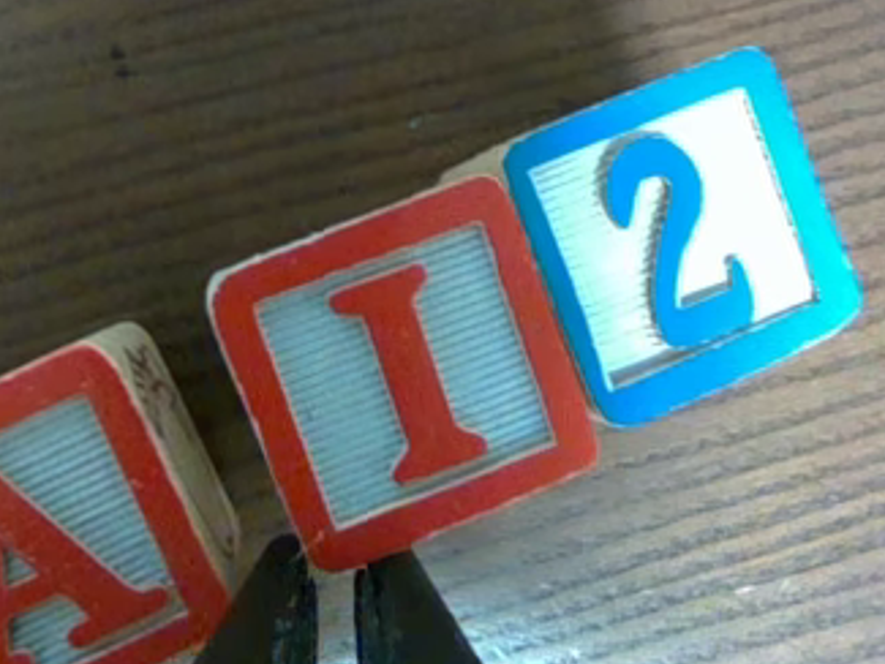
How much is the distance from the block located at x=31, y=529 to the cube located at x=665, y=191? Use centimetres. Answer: About 6.7 centimeters
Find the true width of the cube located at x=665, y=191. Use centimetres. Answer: About 2.9 centimeters
